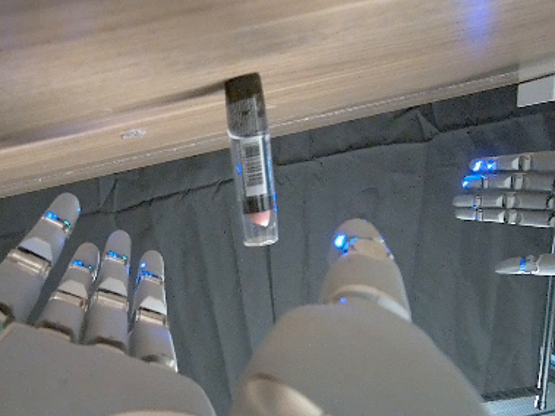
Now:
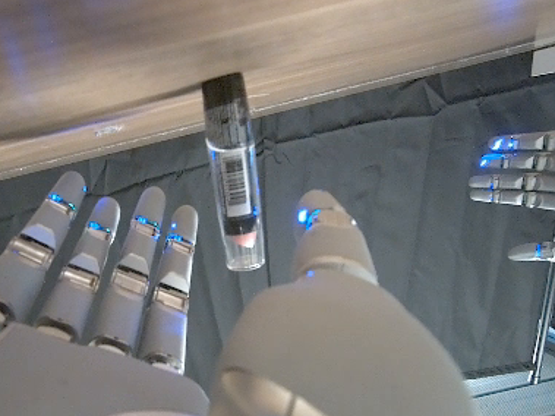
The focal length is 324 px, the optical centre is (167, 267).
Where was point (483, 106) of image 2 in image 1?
[474, 134]
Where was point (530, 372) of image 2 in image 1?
[536, 397]
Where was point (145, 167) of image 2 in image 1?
[153, 187]
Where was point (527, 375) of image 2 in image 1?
[533, 401]
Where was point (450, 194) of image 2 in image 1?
[446, 217]
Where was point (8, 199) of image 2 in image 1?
[20, 215]
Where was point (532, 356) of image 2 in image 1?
[537, 381]
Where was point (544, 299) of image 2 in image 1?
[544, 323]
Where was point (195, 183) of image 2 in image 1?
[200, 203]
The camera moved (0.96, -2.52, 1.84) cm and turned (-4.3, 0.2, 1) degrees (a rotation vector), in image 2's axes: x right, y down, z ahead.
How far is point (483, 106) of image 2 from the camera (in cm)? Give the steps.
In image 1: (474, 134)
Lens distortion: small, but non-square pixels can throw off triangulation
Depth by eye ~ 73.3 cm
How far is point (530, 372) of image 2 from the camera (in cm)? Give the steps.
In image 1: (536, 397)
Lens distortion: small, but non-square pixels can throw off triangulation
Depth by eye ~ 100.4 cm
